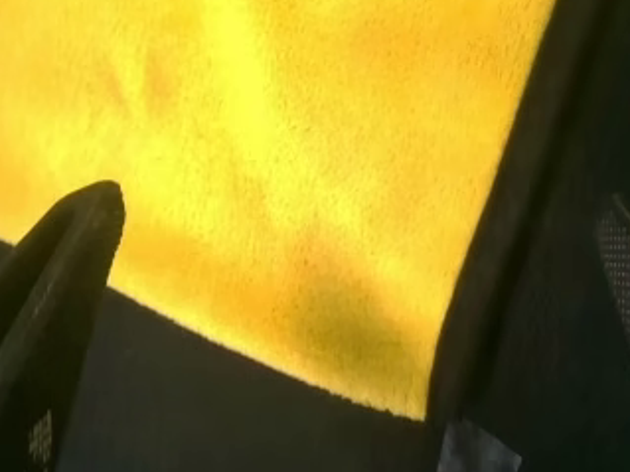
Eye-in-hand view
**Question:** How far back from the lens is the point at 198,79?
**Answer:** 17.0cm.

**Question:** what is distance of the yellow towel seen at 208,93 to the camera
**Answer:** 17.0cm.

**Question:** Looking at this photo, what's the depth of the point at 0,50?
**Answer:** 19.4cm.

